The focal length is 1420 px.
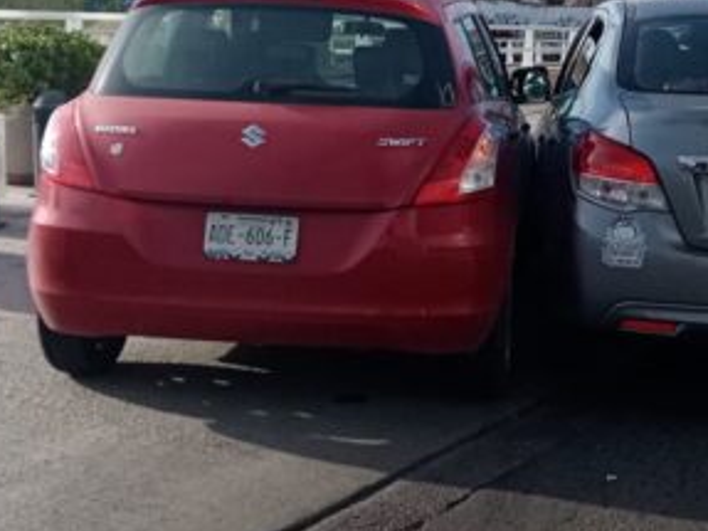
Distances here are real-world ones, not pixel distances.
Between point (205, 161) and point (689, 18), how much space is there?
2587 mm

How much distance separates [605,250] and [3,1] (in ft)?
102

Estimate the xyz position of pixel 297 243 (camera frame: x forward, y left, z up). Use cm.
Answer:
(524, 21, 8)

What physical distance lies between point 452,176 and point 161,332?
1.24 meters

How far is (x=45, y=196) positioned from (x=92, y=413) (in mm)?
875

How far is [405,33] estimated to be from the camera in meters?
5.70

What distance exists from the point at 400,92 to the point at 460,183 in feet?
1.60

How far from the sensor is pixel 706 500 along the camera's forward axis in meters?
4.86

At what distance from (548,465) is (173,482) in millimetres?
1359

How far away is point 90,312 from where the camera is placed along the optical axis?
5.42 metres

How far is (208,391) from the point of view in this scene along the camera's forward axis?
601 cm

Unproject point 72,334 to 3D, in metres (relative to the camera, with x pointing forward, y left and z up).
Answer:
(5.58, 1.08, -0.27)

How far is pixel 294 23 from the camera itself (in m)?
5.71

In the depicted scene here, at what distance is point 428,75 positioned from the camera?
5592 mm

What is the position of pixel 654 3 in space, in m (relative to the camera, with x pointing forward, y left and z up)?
(6.90, -1.47, 1.28)

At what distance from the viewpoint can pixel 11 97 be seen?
11.1 metres

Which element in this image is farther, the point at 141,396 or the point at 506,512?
the point at 141,396

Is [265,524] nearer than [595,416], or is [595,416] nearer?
[265,524]

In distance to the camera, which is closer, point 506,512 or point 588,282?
point 506,512

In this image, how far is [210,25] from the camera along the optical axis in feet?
18.8

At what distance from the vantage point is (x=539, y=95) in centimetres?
776
